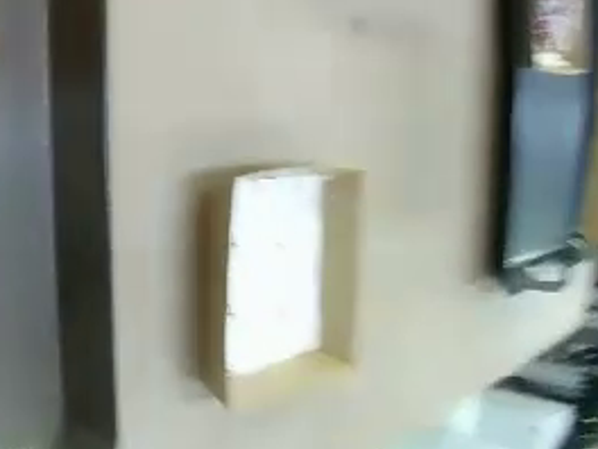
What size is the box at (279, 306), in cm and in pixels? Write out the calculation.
Actual span ≈ 15.5 cm
Opposite edges: (279, 166), (279, 400)
Apparent span = 400 − 166 = 234 px
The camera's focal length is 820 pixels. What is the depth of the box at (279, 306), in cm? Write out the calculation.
Depth = focal length × actual span / apparent span = 820 × 15.5 / 234 = 54.3 cm
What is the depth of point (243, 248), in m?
0.521
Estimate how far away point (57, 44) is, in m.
0.381
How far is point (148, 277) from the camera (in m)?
0.466
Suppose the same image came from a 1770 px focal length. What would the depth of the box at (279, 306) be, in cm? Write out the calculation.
Depth = focal length × actual span / apparent span = 1770 × 15.5 / 234 = 117.2 cm
